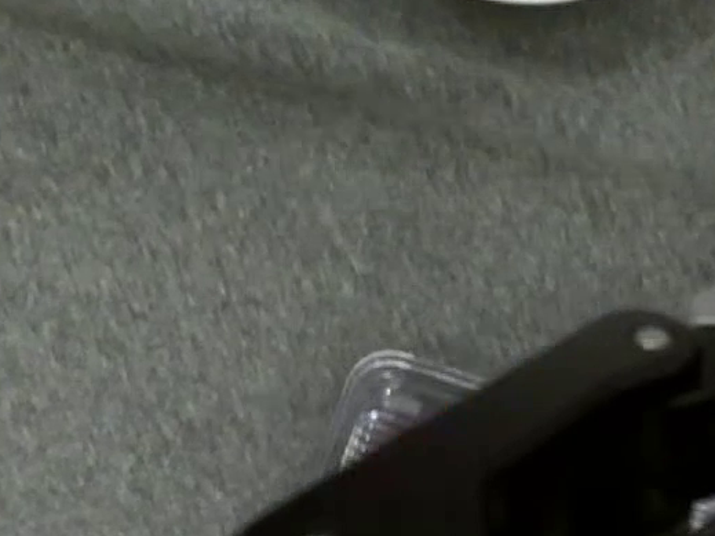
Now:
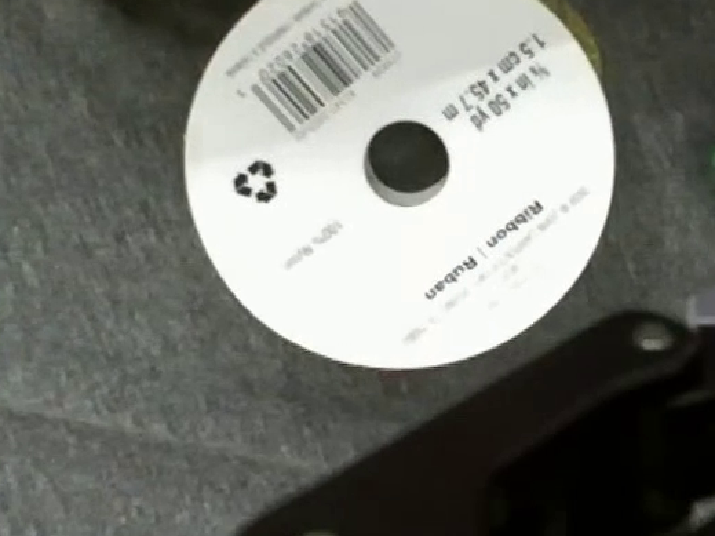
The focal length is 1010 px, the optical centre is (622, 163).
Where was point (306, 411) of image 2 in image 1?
[428, 54]
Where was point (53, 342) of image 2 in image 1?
out of view
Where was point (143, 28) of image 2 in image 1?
out of view
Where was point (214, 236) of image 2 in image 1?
out of view
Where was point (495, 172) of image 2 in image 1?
out of view
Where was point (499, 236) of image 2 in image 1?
out of view
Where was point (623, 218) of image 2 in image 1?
out of view
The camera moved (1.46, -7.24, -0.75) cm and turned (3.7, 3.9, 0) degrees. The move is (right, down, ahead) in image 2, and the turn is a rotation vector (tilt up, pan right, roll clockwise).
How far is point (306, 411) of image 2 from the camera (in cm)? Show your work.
Same point in image 1: (428, 54)
Lens distortion: small
Corrected for the turn = (428, 54) rotated by (-3.7, -3.9, 0) degrees = (357, 118)
Disparity in y = 118 − 411 = -293 px
Pixels from centre = 118 − 163 = -45 px
Depth = (focal length × move down − pixels from centre × move ahead) ÷ disparity = (1010 × (-7.24) − (-45) × (-0.75)) ÷ (-293) = (-7312.4 − 33.75) ÷ (-293) = -7346.15 ÷ (-293) = 25.1 cm
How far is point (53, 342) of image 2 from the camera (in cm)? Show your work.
Same point in image 1: out of view, so can't triangulate
Depth ≈ 24.7 cm
